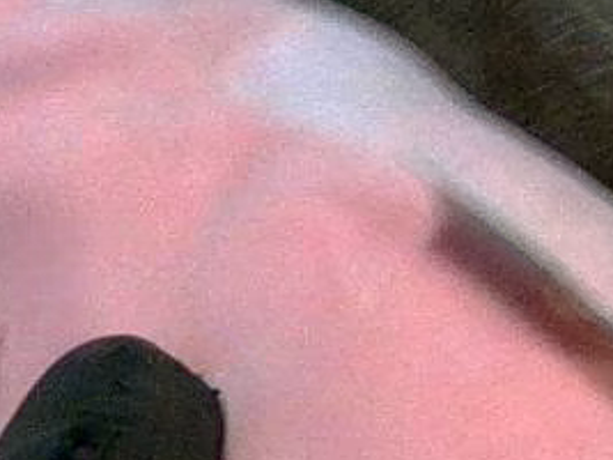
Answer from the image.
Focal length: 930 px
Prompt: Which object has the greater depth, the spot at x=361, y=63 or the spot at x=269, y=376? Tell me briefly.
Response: The farther one is the spot at x=361, y=63.

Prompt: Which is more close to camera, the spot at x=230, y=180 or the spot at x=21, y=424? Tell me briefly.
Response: The spot at x=21, y=424 is the nearer one.

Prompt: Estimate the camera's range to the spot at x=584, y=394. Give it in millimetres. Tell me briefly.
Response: Maybe 93mm.

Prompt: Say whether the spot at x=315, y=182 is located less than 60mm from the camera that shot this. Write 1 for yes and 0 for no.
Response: 0

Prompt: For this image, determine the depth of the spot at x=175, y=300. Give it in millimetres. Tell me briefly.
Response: It's about 112mm away.

